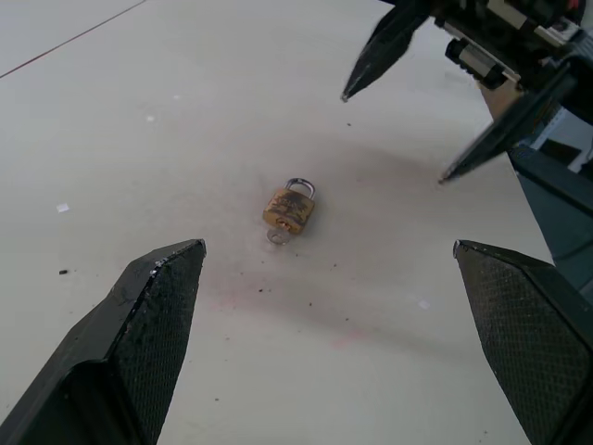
Not the length, the width: how wide is the padlock?
=> It's about 0.02 metres across.
